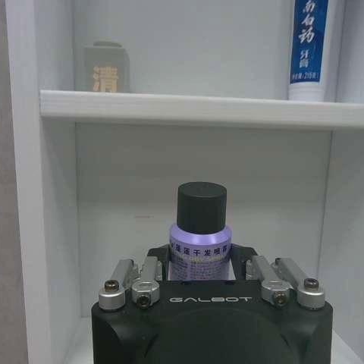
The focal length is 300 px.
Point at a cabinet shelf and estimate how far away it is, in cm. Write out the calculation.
Location: (214, 110)
Edge pixels: (219, 125), (220, 97)
Size in the image = sqrt((220 - 219)^2 + (125 - 97)^2) = 28 px
True size: about 1.9 cm
Depth = focal length * true size / size in the image = 300 * 1.9 / 28 = 20.4 cm
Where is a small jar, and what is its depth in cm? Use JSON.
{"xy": [105, 68], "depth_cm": 22.4}
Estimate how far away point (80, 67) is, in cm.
25.5
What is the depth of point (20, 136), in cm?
17.8
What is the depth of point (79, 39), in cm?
25.9
